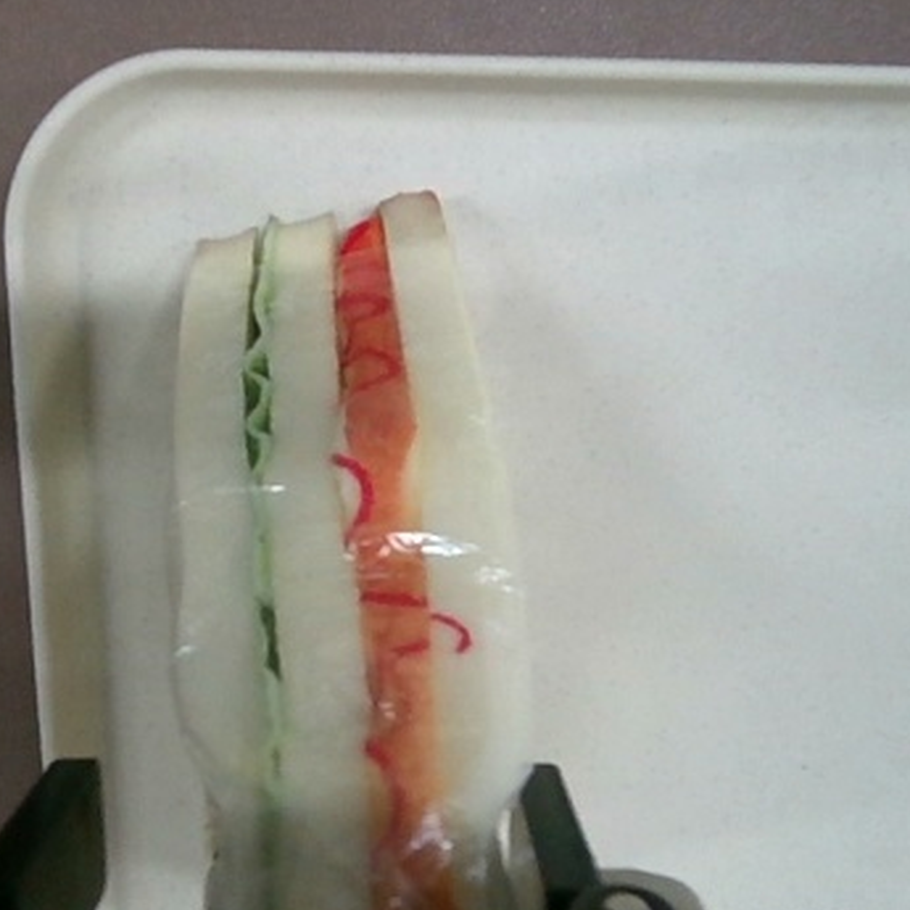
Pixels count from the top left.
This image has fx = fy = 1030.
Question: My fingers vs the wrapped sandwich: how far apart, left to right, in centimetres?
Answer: right 0.6 cm

